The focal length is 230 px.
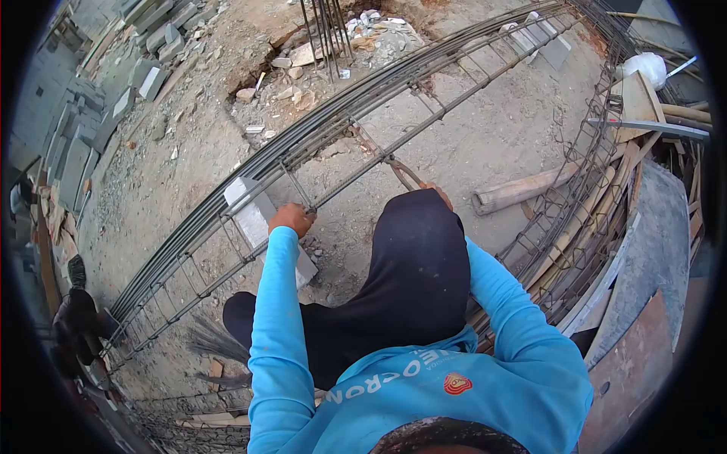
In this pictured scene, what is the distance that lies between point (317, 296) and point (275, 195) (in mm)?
380

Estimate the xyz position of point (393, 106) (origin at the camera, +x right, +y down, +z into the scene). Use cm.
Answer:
(11.0, -31.6, 82.8)

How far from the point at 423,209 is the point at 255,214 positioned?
47.0 cm

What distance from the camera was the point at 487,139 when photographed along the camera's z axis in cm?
79.6

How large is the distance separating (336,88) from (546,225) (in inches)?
41.94

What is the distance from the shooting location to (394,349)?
0.397 meters

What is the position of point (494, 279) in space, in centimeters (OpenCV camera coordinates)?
(25.3, 17.2, 37.7)

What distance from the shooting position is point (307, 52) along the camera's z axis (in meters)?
0.976

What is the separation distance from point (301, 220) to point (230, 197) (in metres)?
0.251

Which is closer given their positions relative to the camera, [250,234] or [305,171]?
[250,234]

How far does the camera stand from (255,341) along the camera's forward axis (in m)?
0.282

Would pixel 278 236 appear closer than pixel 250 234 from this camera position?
Yes

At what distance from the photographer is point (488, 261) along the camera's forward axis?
40.9cm

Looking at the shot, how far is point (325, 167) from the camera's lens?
2.621 ft

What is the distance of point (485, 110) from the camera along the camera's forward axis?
2.648 feet

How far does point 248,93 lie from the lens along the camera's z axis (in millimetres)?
896

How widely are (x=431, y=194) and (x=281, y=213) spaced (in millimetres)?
350

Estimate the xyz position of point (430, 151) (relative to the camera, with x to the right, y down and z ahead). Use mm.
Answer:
(231, -135, 779)

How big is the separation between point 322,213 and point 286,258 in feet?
1.191

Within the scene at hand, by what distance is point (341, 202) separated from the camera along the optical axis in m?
0.777

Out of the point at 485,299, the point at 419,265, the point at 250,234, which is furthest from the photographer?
the point at 250,234

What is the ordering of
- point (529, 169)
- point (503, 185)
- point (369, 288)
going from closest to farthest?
1. point (369, 288)
2. point (503, 185)
3. point (529, 169)

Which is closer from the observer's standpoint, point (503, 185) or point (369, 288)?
point (369, 288)
